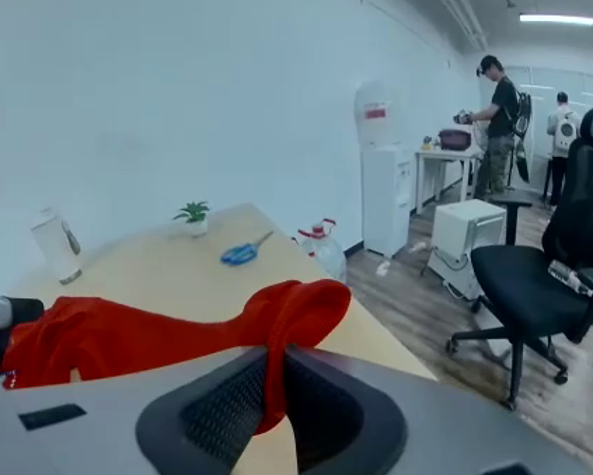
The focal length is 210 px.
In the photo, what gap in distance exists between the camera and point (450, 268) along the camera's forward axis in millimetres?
1182

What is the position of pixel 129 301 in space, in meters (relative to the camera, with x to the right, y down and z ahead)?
(-0.291, 0.114, 0.298)

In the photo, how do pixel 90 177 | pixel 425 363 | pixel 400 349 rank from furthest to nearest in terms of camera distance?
pixel 425 363 > pixel 90 177 > pixel 400 349

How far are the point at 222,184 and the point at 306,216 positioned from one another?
1.938 feet

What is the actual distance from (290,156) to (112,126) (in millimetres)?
894

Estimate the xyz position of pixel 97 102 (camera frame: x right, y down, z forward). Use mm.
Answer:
(-760, -538, 539)

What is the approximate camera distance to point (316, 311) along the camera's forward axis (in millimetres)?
123

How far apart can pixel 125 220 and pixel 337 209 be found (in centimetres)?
130.2

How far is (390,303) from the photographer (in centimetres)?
122.3

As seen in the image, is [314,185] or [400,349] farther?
[314,185]

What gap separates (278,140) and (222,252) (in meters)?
0.878

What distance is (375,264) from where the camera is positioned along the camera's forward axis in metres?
1.606

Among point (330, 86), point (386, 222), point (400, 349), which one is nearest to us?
point (400, 349)

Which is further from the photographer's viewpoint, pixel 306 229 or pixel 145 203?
pixel 306 229

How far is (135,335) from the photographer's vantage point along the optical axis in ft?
0.703

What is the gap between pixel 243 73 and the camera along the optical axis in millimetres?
878

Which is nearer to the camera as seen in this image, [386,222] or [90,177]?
[90,177]

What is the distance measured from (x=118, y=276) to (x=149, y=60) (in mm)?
887

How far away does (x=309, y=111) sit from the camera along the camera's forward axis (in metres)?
1.176

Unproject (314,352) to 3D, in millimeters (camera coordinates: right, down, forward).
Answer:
(10, 58, 99)

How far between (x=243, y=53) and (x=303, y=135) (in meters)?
0.553

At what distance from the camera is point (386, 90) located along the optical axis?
1.244 meters

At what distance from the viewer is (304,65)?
1.069 m
